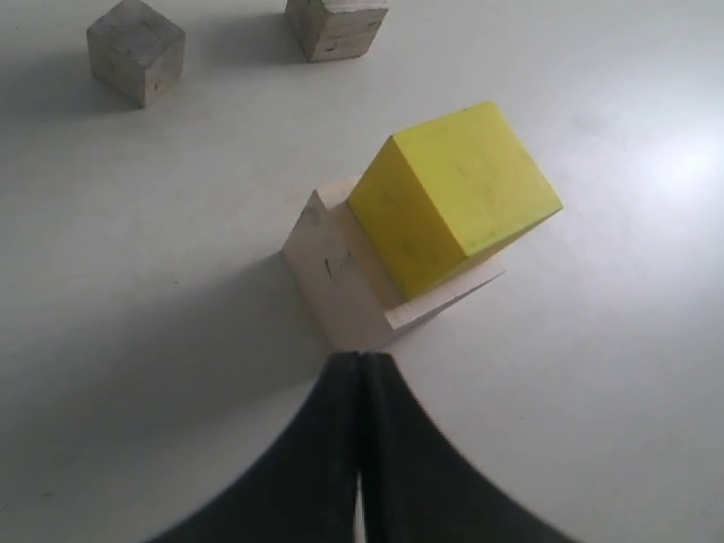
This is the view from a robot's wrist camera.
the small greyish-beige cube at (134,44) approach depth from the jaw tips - 24 centimeters
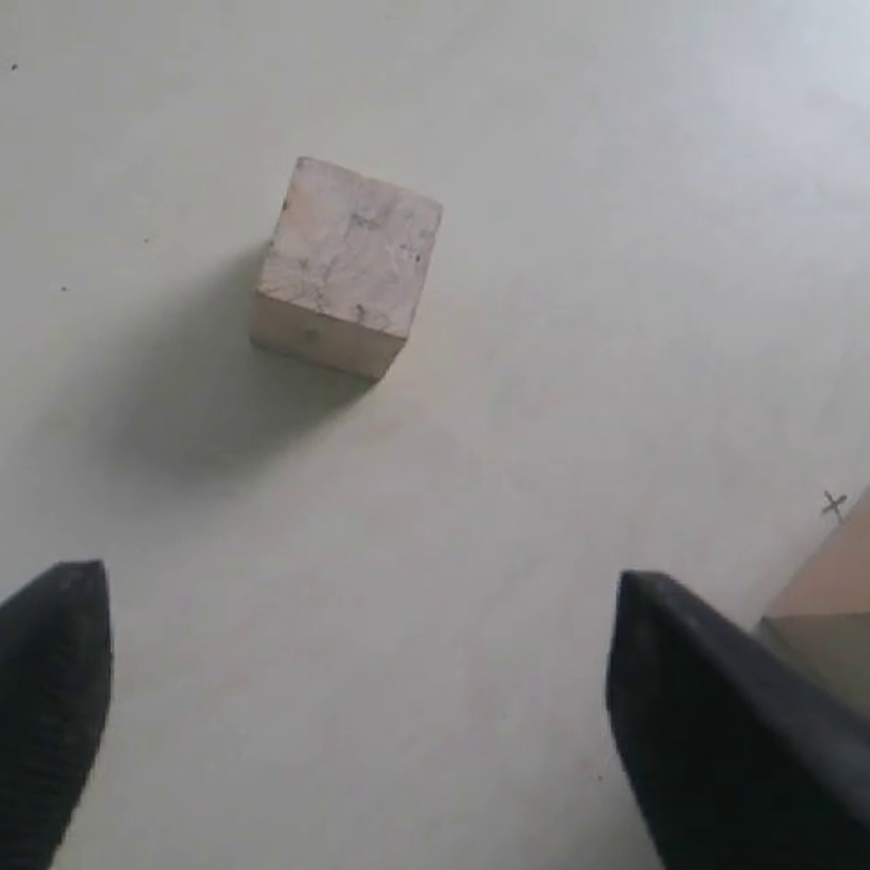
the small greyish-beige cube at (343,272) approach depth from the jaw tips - 11 centimeters
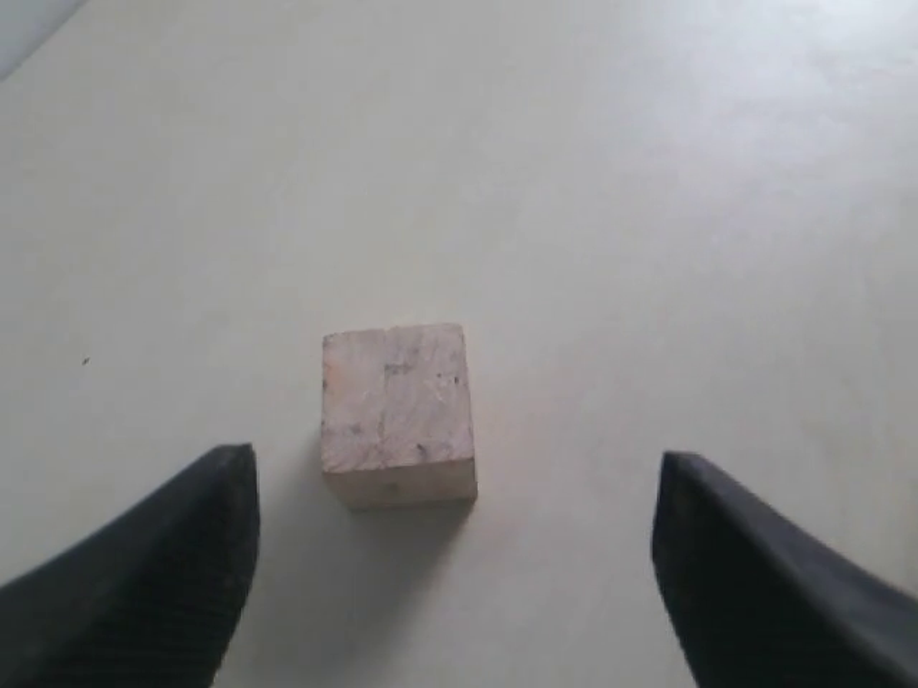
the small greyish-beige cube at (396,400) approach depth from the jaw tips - 6 centimeters
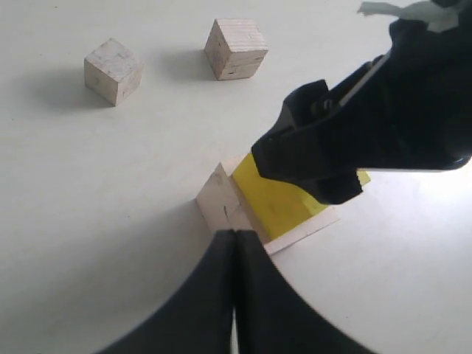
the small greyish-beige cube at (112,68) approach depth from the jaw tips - 25 centimeters
